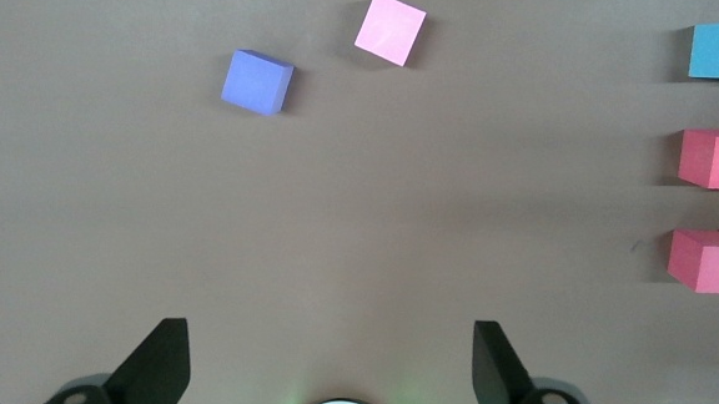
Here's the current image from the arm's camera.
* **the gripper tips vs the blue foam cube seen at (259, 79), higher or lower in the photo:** Lower
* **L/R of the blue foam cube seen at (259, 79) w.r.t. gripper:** Left
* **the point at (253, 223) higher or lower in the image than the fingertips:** Higher
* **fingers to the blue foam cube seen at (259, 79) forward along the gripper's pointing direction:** 39.6 centimetres
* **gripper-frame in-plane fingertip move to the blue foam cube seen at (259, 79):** Left by 10.6 centimetres and up by 12.6 centimetres
